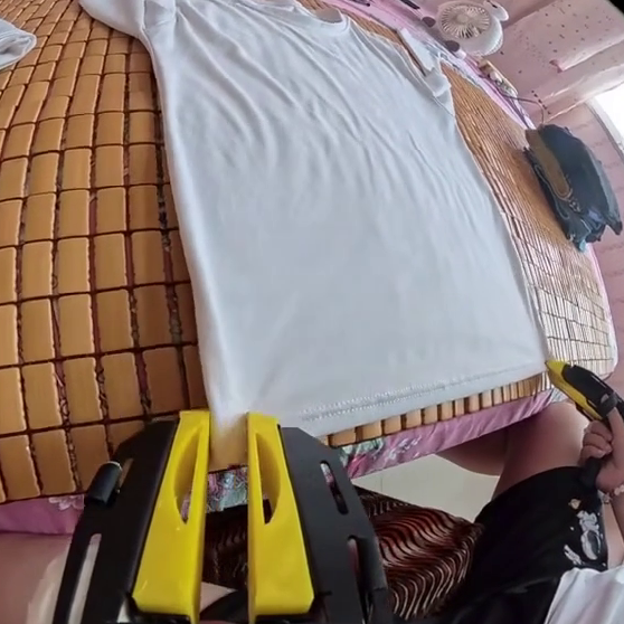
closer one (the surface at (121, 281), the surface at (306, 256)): surface at (121, 281)
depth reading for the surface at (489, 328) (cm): 34.4
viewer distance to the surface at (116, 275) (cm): 16.9
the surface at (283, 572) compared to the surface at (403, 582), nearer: surface at (283, 572)
